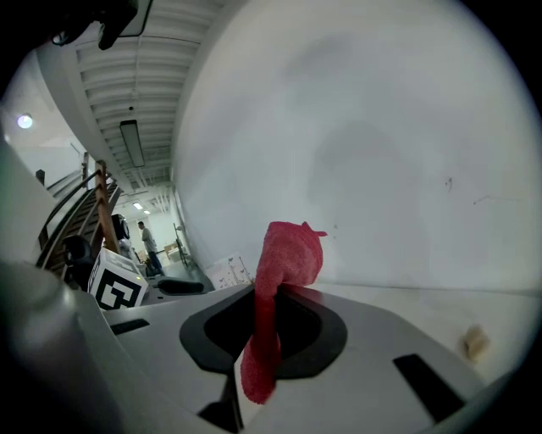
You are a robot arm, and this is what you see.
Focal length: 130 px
What's the as-the-crow-flies distance from point (362, 245) to point (239, 169) (inches)? Roughly is fine. Return JSON.
=> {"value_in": 19}
Depth estimate for point (206, 223), please. Give it in inches. Roughly is fine. Return JSON.
=> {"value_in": 40}
Distance of point (184, 175) from the lens (inches)? Roughly is fine. Return JSON.
=> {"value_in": 49}
Please compare point (201, 146) and point (239, 169) and say which is nearer to the camera. Return JSON.
=> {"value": "point (239, 169)"}
Find the distance between point (296, 187) and the camera. Give it in inches. Roughly is fine. Return JSON.
=> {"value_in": 13}
Figure out whether point (362, 245) or point (312, 213) is nearer the camera. Return JSON.
=> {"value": "point (362, 245)"}
